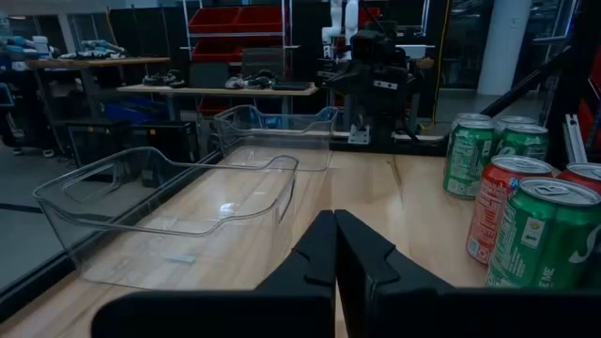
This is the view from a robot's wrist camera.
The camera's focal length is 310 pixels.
the red can near 580,173 separation from fingertips ... 324mm
